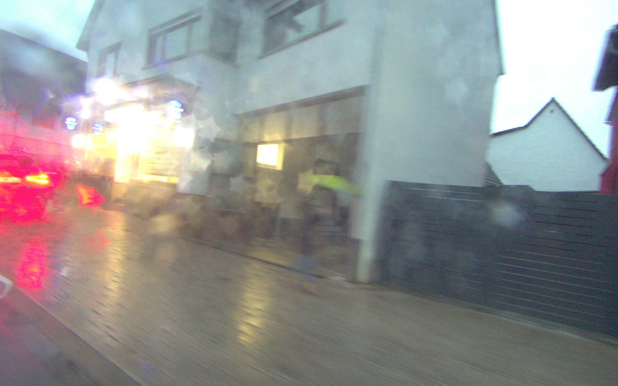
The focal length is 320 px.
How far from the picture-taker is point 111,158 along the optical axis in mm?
13708

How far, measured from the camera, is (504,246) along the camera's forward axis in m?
4.78

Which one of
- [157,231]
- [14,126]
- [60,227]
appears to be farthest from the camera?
[14,126]

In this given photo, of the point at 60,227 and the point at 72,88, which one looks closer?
the point at 60,227

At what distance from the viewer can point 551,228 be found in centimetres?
451

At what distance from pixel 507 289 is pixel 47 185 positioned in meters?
10.1

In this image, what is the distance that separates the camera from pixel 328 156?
12.1m

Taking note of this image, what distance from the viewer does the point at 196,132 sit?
8641 millimetres

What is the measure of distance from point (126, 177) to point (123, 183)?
0.72ft

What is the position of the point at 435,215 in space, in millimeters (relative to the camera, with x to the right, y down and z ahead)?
(2109, 219, 5340)

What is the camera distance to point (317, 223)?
16.1 feet

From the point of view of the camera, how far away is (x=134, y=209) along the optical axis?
10.3 m

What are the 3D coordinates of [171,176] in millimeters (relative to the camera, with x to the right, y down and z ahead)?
(-4112, -732, 9415)

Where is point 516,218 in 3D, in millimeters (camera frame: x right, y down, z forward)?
(3065, 236, 4728)

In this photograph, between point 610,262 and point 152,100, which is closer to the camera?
point 610,262

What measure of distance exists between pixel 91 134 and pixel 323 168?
975 cm

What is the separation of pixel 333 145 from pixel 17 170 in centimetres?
920

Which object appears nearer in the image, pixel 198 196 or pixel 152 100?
pixel 198 196

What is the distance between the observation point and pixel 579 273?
4309 millimetres

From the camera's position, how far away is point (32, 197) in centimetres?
758

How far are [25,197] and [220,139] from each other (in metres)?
4.74

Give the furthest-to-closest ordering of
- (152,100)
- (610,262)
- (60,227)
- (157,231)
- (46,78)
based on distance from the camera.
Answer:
(46,78), (152,100), (157,231), (60,227), (610,262)

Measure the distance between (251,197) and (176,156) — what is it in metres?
2.76
